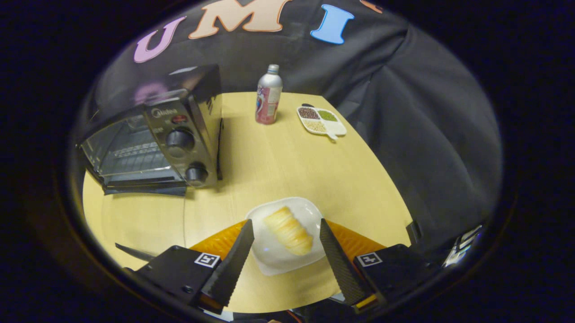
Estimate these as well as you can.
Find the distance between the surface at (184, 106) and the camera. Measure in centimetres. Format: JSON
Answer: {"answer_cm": 10.5}
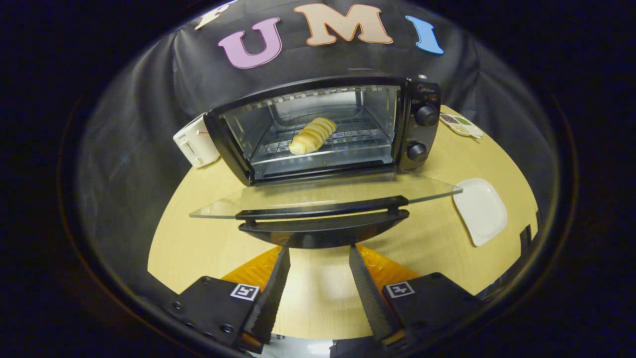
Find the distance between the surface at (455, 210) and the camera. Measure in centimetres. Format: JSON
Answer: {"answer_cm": 21.0}
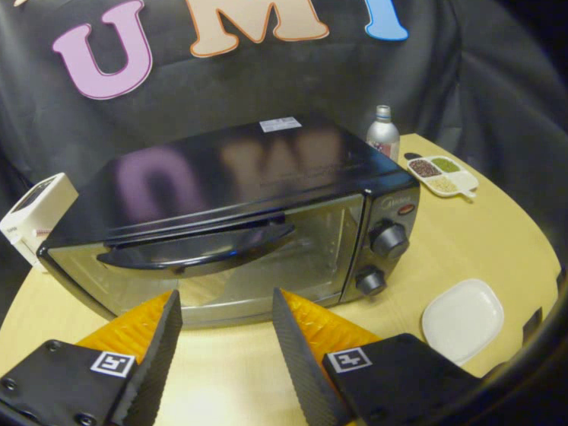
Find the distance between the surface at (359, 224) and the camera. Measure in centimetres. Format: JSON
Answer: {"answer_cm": 18.4}
